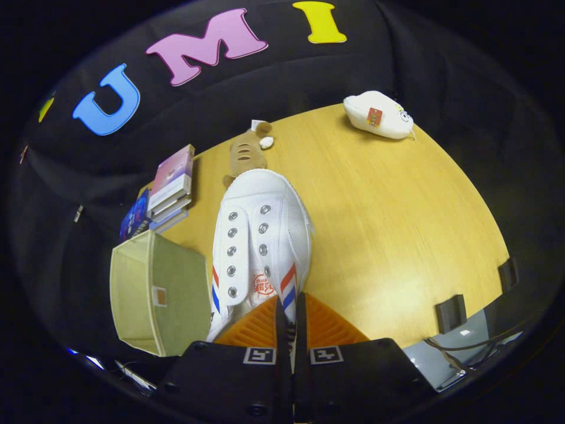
depth of point x=348, y=330 ... 8.1 cm.
the white shoe at x=261, y=235 distance to camera ... 14.5 cm.
farther one between point x=232, y=84 and the yellow table at x=401, y=235 ... Point x=232, y=84.
depth reading for point x=154, y=138 ... 63.0 cm.
point x=376, y=222 depth (from camera) ... 33.5 cm.
point x=325, y=163 depth (from camera) ... 46.3 cm.
